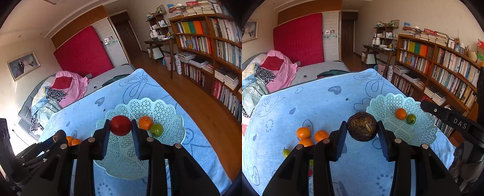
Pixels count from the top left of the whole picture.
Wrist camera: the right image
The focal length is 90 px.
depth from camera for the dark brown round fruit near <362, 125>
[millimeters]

About 108 mm from the camera.

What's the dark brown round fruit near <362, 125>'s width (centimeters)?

I'd put it at 3.8 cm.

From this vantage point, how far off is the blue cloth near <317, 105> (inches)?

I'd say 13.0 in.

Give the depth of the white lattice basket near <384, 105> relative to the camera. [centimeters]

Roughly 30.4 cm from the viewpoint.

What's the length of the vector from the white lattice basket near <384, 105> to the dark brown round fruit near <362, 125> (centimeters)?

It comes to 20.9 cm.

